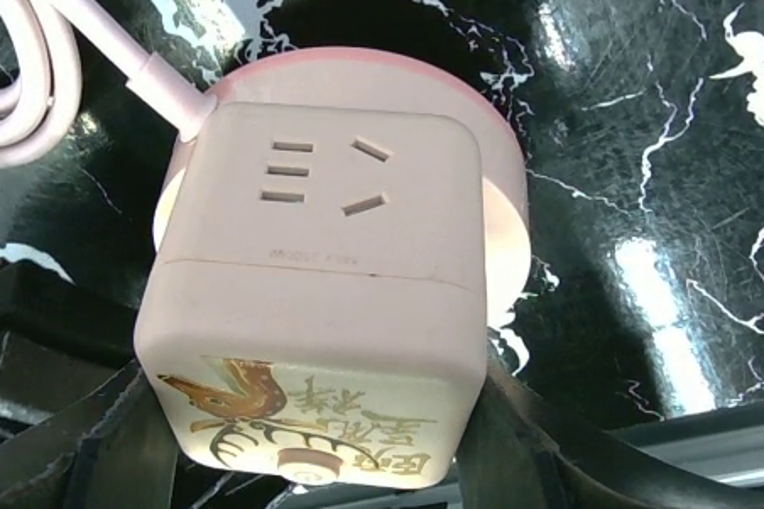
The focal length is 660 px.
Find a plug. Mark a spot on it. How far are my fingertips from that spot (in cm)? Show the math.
Where the fingertips would meet: pixel (316, 357), depth ≈ 14.9 cm
Plug: pixel (311, 330), depth ≈ 10.7 cm
Ahead = object depth − fingertip depth = 10.7 − 14.9 = -4.2 cm
Right of the fingertips ≈ 0.0 cm
Down from the fingertips ≈ -1.0 cm
Total distance = √(ahead² + right² + down²) = √((-4.2)² + 0.0² + (-1.0)²) = 4.3 cm
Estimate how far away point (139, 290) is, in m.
0.252
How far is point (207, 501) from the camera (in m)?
0.208
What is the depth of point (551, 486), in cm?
9.3
